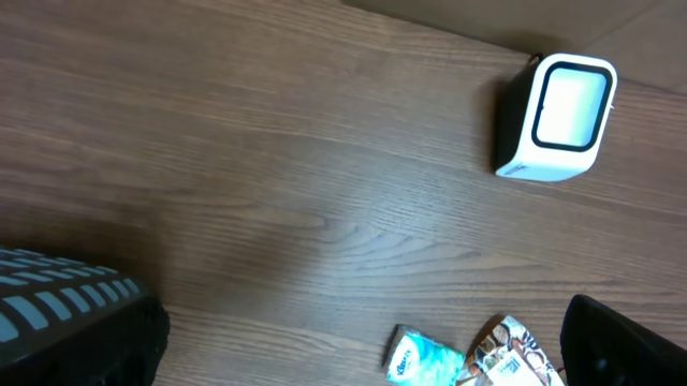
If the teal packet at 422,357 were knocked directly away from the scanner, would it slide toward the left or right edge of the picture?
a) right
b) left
b)
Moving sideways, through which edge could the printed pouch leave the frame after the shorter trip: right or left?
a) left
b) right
b)
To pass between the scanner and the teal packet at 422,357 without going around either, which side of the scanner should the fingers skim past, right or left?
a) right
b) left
b)
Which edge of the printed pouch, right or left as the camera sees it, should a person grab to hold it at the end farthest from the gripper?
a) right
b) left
a)
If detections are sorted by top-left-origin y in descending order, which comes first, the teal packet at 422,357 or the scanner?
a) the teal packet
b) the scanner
a)
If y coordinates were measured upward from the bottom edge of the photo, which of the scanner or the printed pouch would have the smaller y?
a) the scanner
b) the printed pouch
b)
